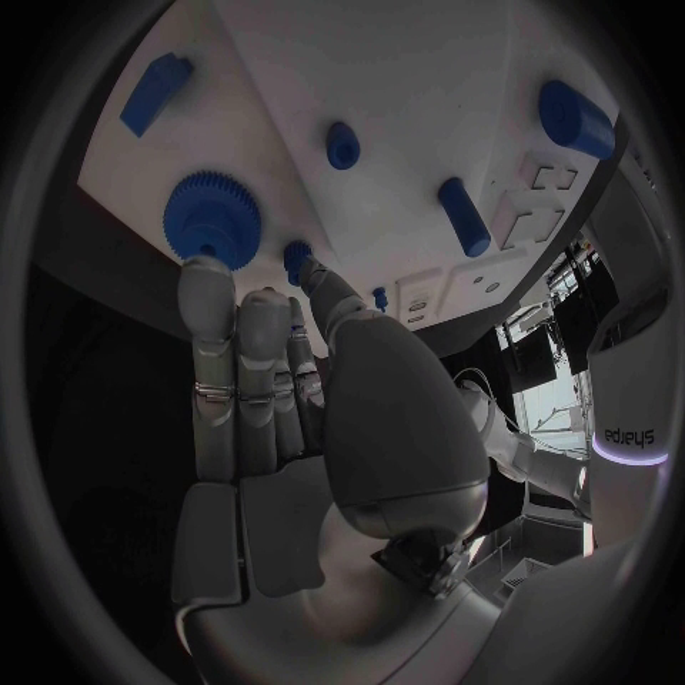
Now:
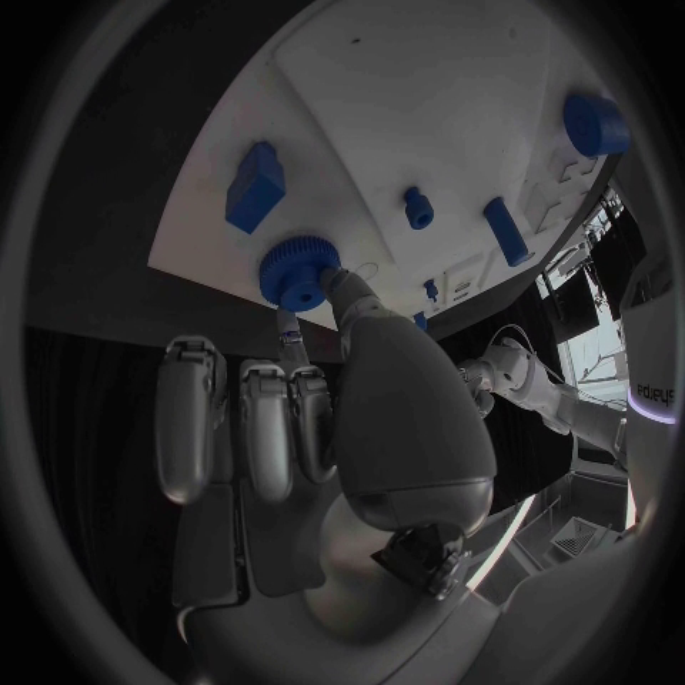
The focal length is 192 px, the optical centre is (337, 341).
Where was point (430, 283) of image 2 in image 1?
[379, 291]
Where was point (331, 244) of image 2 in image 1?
[251, 196]
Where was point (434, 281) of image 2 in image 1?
[385, 291]
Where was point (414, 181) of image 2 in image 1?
[341, 115]
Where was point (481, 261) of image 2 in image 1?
[439, 277]
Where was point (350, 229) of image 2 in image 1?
[273, 181]
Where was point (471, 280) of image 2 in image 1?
[427, 300]
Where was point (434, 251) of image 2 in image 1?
[377, 236]
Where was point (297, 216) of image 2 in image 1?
[212, 150]
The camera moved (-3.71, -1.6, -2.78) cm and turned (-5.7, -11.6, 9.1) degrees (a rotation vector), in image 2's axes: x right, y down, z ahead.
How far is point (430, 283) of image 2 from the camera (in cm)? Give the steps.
Same point in image 1: (379, 291)
Lens distortion: too large to triangulate
Depth by eye ≈ 21.0 cm
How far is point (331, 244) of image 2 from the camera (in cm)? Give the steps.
Same point in image 1: (251, 196)
Lens distortion: too large to triangulate
Depth by eye ≈ 12.1 cm
